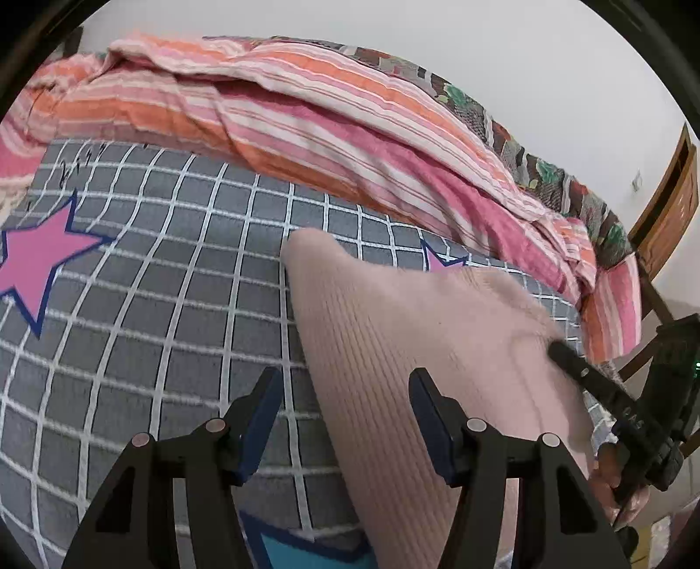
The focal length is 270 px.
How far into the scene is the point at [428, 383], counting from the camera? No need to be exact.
0.10 metres

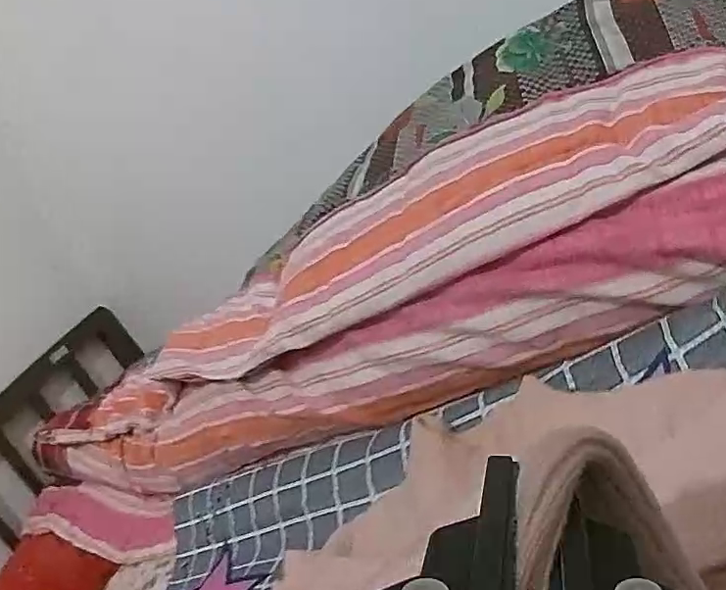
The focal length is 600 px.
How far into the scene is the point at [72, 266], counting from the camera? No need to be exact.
1.34 metres

